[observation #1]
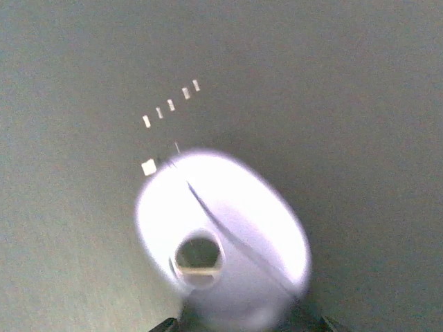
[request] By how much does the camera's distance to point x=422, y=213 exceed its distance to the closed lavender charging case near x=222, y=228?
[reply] 2.2 centimeters
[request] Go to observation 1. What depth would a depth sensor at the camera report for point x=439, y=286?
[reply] 10.5 centimeters
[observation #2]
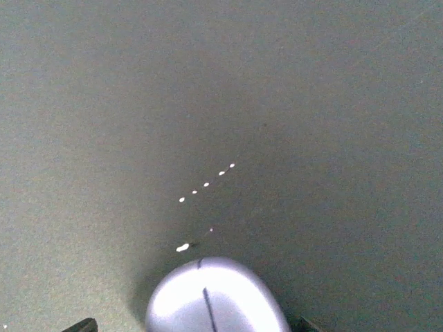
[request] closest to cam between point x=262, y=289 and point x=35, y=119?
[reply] point x=262, y=289
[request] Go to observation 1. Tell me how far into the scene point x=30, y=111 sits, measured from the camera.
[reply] 13.8 centimeters
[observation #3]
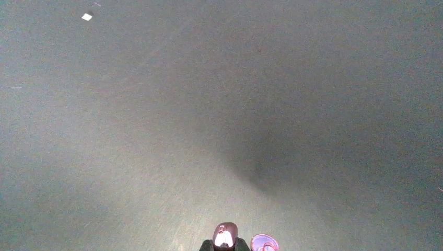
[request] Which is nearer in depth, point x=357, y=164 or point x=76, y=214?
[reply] point x=357, y=164
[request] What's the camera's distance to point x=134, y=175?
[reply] 17.5 centimeters
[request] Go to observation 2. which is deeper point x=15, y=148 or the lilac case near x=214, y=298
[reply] point x=15, y=148
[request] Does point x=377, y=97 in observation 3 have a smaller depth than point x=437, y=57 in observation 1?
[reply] no
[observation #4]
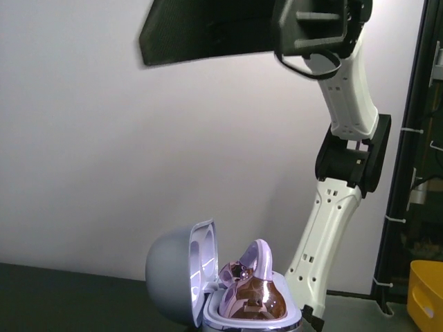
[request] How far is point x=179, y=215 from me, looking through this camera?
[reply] 73.1 centimeters
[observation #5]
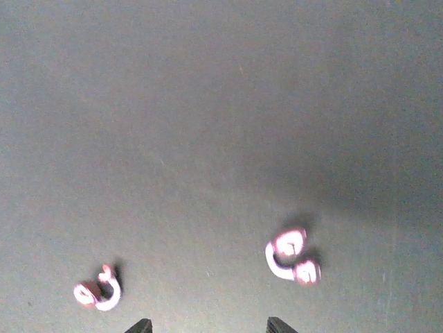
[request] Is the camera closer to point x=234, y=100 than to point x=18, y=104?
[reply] yes
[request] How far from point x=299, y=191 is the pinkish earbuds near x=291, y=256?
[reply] 3.6 centimeters
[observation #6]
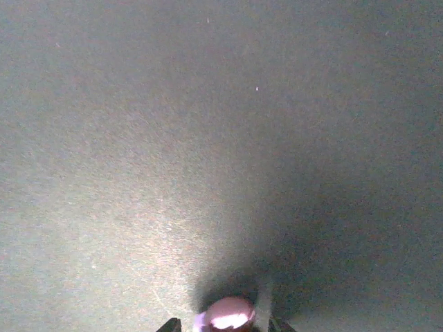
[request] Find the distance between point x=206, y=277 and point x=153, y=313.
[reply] 2.9 centimeters
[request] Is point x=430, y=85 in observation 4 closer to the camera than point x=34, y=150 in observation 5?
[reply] no
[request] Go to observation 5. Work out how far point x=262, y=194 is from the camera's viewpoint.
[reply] 18.0 centimeters
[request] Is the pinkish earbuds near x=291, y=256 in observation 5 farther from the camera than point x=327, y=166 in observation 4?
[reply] no
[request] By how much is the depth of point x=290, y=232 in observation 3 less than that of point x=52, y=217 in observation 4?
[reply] 61.9 centimeters
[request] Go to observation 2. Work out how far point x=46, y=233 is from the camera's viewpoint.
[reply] 13.4 centimeters
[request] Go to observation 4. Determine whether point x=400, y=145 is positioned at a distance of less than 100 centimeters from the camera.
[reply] yes
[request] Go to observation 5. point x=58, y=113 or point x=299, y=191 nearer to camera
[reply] point x=299, y=191
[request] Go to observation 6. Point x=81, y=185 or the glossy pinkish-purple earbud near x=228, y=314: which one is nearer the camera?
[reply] the glossy pinkish-purple earbud near x=228, y=314
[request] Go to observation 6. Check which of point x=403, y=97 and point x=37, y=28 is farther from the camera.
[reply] point x=37, y=28
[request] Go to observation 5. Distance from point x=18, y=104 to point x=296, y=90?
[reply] 24.0 centimeters
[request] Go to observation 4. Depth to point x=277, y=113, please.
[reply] 66.8 centimeters
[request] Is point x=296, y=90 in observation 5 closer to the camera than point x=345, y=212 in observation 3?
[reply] no
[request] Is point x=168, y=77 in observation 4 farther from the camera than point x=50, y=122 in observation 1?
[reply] yes
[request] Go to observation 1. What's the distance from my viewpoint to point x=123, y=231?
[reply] 12.2 centimeters
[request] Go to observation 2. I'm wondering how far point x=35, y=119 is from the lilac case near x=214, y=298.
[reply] 13.2 centimeters
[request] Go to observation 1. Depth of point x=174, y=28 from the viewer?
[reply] 14.0 centimeters
